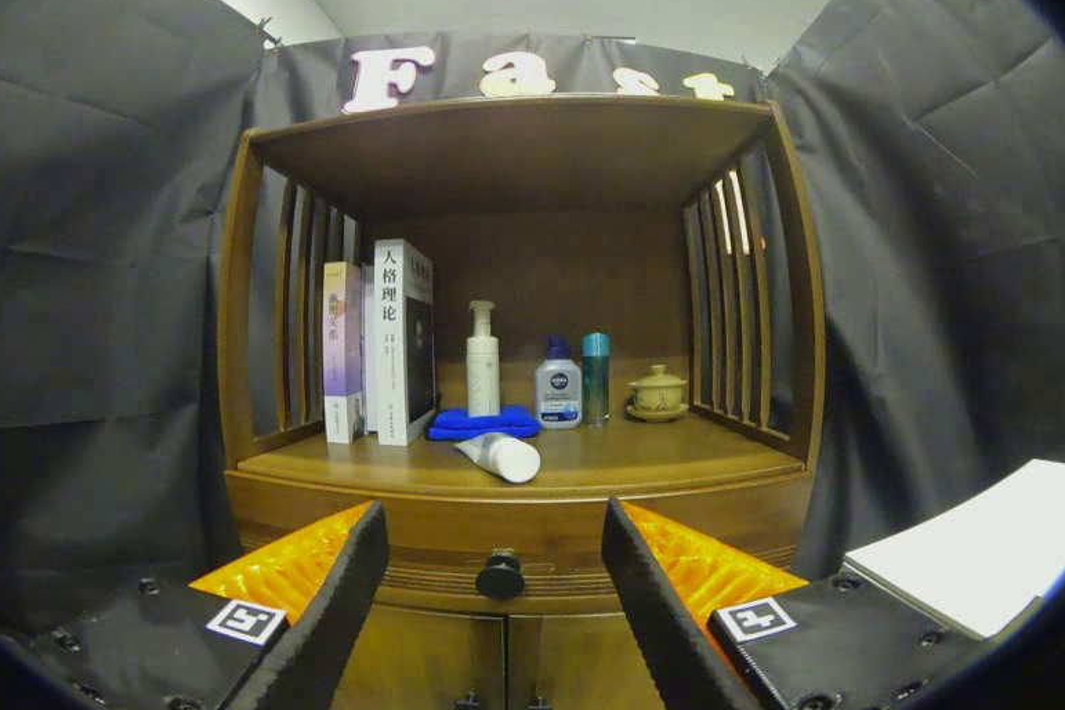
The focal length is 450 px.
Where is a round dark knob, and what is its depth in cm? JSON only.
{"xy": [500, 576], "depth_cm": 30.7}
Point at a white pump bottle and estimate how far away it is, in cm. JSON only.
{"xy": [482, 344], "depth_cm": 60.1}
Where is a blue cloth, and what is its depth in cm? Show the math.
Location: (457, 427)
Edge pixels: (431, 425), (536, 420)
Span in pixels = sqrt((536 - 431)^2 + (425 - 420)^2) = 105 px
Physical span ≈ 12.8 cm
Distance from the camera = focal length * physical span / span in pixels = 450 * 12.8 / 105 = 54.9 cm
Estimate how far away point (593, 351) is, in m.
0.600
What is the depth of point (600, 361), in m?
0.599
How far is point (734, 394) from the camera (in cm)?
53.1
